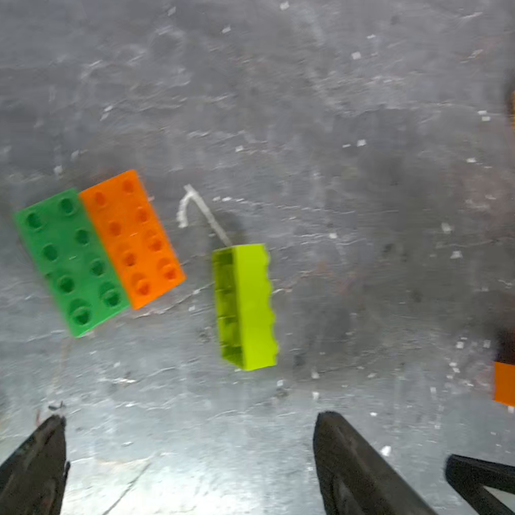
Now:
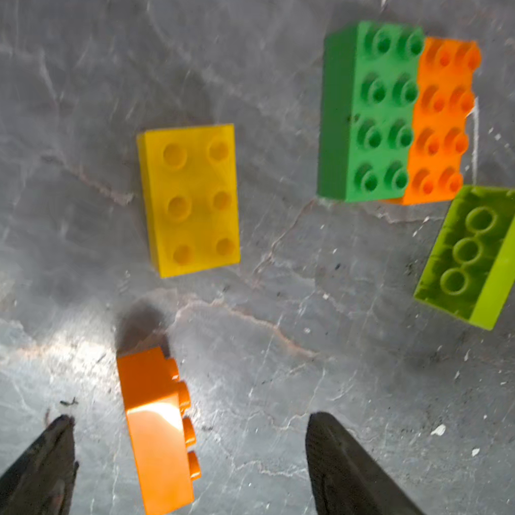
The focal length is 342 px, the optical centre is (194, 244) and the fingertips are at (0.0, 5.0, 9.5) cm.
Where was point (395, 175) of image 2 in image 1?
[105, 297]
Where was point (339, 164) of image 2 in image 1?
[60, 311]
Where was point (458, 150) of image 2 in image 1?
[157, 247]
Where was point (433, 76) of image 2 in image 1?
[101, 214]
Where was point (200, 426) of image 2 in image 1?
out of view
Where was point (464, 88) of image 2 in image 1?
[135, 205]
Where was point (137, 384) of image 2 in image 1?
out of view
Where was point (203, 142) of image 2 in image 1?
out of view
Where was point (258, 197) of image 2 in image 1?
[14, 364]
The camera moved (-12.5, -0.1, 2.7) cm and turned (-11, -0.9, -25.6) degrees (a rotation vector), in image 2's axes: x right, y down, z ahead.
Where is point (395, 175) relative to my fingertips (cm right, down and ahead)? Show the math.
Match in image 1: (105, 297)
Lens distortion: small
Corrected for the turn = (105, 297) rotated by (11, 0.9, 25.6) degrees = (111, 191)
Shift in x = 111 − 395 = -284 px
Pixels from centre = 111 − 194 = -83 px
Depth = (focal length × move right − pixels from centre × move ahead) / shift = (342 × (-12.5) − (-83) × 2.7) / (-284) = (-4275 − (-224.1)) / (-284) = -4050.9 / (-284) = 14.3 cm
Right of the camera ≈ 8.5 cm
Down from the camera ≈ -2.7 cm
Offset = (right, down, depth) − fingertips = (8.5, -2.7, 14.3) − (0.0, 5.0, 9.5) = (8.5, -7.7, 4.8) cm
Would the fingertips close on that exact spot? no
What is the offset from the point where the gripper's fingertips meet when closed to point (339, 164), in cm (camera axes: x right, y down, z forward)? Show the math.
Match in image 1: (60, 311)
Lens distortion: small
Corrected for the turn = (60, 311) rotated by (11, 0.9, 25.6) degrees = (65, 184)
Shift in x = 65 − 339 = -274 px
Pixels from centre = 65 − 194 = -129 px
Depth = (focal length × move right − pixels from centre × move ahead) / shift = (342 × (-12.5) − (-129) × 2.7) / (-274) = (-4275 − (-348.3)) / (-274) = -3926.7 / (-274) = 14.3 cm
Right of the camera ≈ 6.1 cm
Down from the camera ≈ -3.1 cm
Offset = (right, down, depth) − fingertips = (6.1, -3.1, 14.3) − (0.0, 5.0, 9.5) = (6.1, -8.1, 4.8) cm
Would the fingertips close on that exact spot? no
